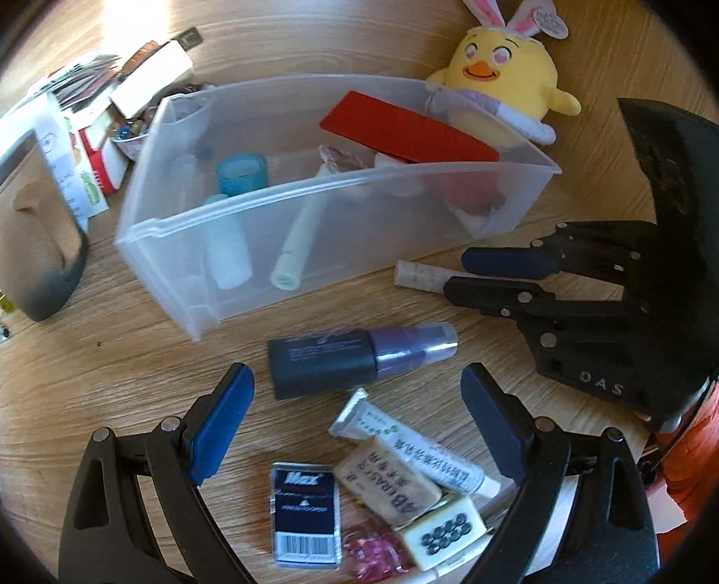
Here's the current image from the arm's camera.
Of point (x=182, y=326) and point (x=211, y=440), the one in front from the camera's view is point (x=211, y=440).
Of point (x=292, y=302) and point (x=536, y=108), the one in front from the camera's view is point (x=292, y=302).
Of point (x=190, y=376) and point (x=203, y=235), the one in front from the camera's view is point (x=203, y=235).
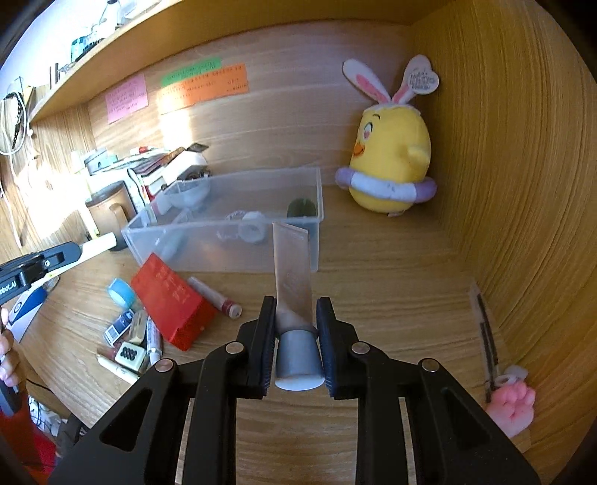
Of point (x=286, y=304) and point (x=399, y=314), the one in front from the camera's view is point (x=286, y=304).
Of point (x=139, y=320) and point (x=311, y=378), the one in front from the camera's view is point (x=311, y=378).
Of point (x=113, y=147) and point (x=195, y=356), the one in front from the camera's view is point (x=195, y=356).
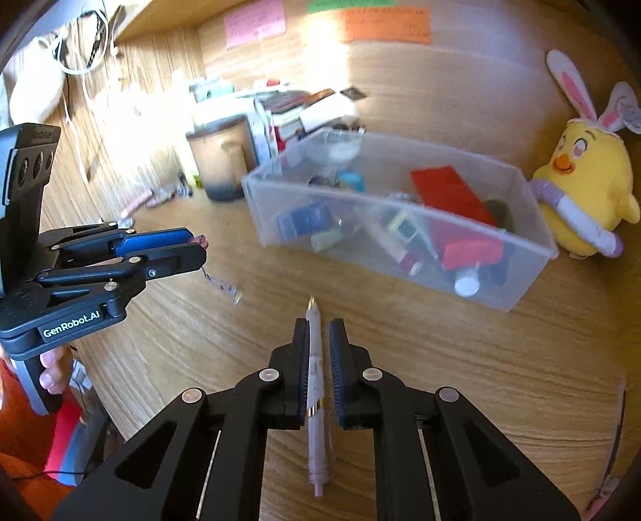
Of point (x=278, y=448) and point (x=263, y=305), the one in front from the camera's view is point (x=278, y=448).
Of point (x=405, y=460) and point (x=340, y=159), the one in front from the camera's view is point (x=405, y=460).
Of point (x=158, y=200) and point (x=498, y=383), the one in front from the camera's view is point (x=498, y=383).
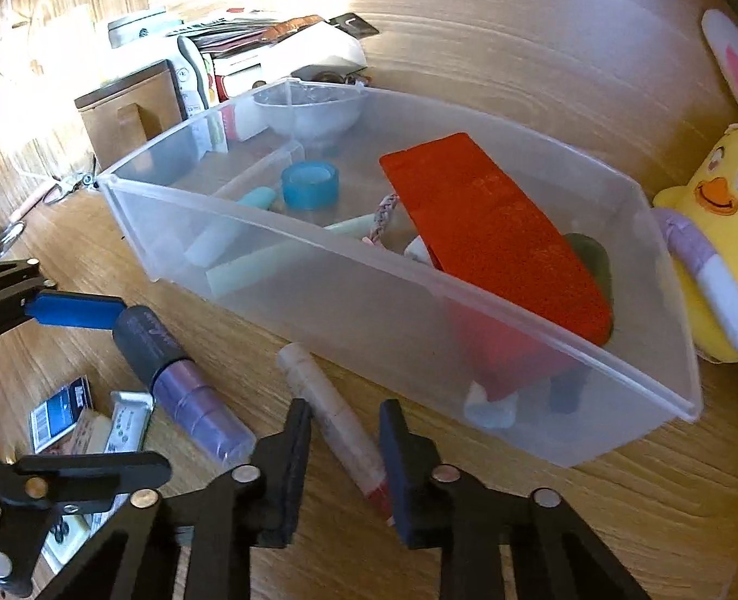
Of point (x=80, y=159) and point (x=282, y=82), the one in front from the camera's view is point (x=282, y=82).
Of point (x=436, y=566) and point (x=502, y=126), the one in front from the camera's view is point (x=436, y=566).
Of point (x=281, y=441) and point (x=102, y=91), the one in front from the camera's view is point (x=281, y=441).
